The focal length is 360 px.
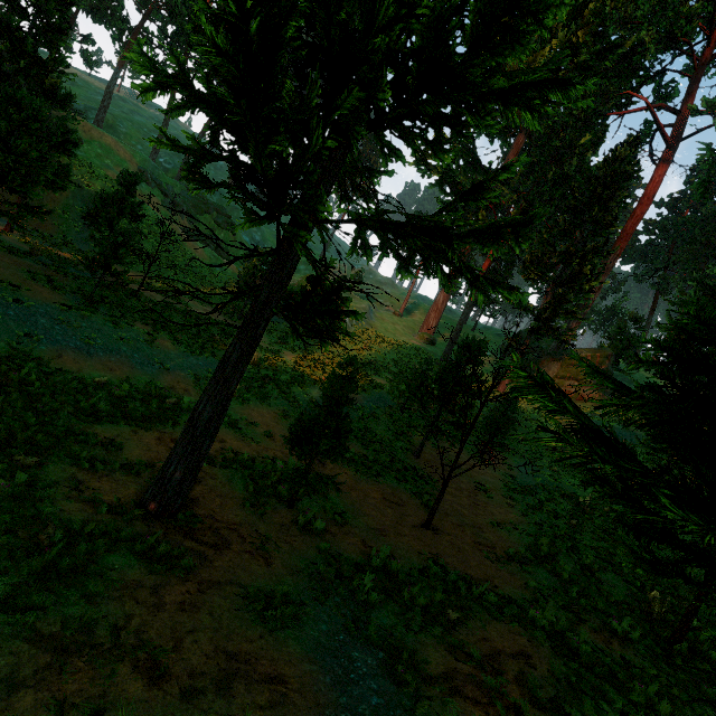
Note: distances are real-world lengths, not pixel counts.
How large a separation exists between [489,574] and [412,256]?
862 centimetres

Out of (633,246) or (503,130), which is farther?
(633,246)

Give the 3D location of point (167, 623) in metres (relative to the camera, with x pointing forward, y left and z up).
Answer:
(4.50, 2.40, -3.34)

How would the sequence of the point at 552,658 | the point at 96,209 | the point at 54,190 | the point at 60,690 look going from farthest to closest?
1. the point at 54,190
2. the point at 96,209
3. the point at 552,658
4. the point at 60,690

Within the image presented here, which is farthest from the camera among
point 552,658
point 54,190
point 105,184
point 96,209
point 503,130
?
point 503,130

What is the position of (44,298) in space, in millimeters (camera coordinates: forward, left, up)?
(13492, 11827, 2256)

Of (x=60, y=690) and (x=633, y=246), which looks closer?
(x=60, y=690)

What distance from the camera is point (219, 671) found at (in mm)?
4125

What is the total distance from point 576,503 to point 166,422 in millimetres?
16943

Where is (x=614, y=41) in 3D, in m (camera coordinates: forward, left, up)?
(34.72, -24.90, 30.65)

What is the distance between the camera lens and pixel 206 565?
19.5 feet

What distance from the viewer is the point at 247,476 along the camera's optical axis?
33.0 ft

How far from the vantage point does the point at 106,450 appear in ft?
27.3

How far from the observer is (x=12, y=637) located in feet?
11.8

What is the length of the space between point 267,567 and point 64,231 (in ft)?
101

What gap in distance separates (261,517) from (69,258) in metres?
21.2

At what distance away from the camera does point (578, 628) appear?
8.28 metres

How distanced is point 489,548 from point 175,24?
64.8m

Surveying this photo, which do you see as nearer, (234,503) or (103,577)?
(103,577)

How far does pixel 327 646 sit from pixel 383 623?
137 centimetres

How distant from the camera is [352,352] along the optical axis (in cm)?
2936

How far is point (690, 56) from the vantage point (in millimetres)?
33625

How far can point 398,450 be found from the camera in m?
16.6
